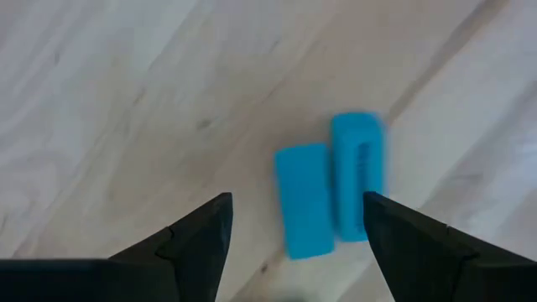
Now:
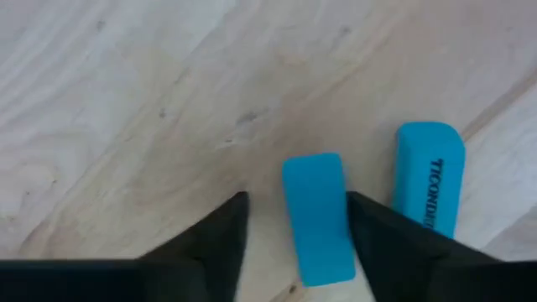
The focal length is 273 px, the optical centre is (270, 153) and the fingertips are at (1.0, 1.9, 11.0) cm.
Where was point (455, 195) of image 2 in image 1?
[379, 171]
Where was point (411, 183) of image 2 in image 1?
[343, 166]
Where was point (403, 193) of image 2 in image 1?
[338, 174]
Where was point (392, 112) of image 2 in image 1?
[324, 106]
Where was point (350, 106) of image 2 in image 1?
[289, 105]
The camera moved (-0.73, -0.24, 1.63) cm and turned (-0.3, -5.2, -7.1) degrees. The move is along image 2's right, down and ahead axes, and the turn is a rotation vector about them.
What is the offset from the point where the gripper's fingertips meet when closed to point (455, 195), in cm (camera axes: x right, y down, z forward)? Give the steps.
Match in image 1: (379, 171)
Lens distortion: small
Without the rotation = (379, 171) rotated by (0.3, 5.2, 7.1) degrees = (406, 186)
Disparity in x = 406 - 455 = -49 px
Pixels from centre = 406 - 270 = 136 px
Depth = (focal length × move right - pixels from centre × move ahead) / disparity = (273 × (-0.73) - 136 × 1.63) / (-49) = (-199.29 - 221.68) / (-49) = -420.97 / (-49) = 8.6 cm
Right of the camera = (x - centre x) × depth / focal length = (455 - 270) × 8.6 / 273 = 5.8 cm
Down from the camera = (y - centre y) × depth / focal length = (195 - 153) × 8.6 / 273 = 1.3 cm
From the fingertips = (right, down, depth) - fingertips = (5.8, 1.3, 8.6) - (1.0, 1.9, 11.0) = (4.8, -0.6, -2.4) cm
Is that point where the fingertips would close? maybe
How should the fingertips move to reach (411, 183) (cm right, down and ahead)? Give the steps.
Match in image 1: (343, 166)
Lens distortion: small
Without the rotation = (343, 166) rotated by (0.3, 5.2, 7.1) degrees = (368, 176)
Disparity in x = 368 - 411 = -43 px
Pixels from centre = 368 - 270 = 98 px
Depth = (focal length × move right - pixels from centre × move ahead) / disparity = (273 × (-0.73) - 98 × 1.63) / (-43) = (-199.29 - 159.74) / (-43) = -359.03 / (-43) = 8.3 cm
Right of the camera = (x - centre x) × depth / focal length = (411 - 270) × 8.3 / 273 = 4.3 cm
Down from the camera = (y - centre y) × depth / focal length = (183 - 153) × 8.3 / 273 = 0.9 cm
From the fingertips = (right, down, depth) - fingertips = (4.3, 0.9, 8.3) - (1.0, 1.9, 11.0) = (3.3, -1.0, -2.7) cm
Is that point where the fingertips would close? maybe
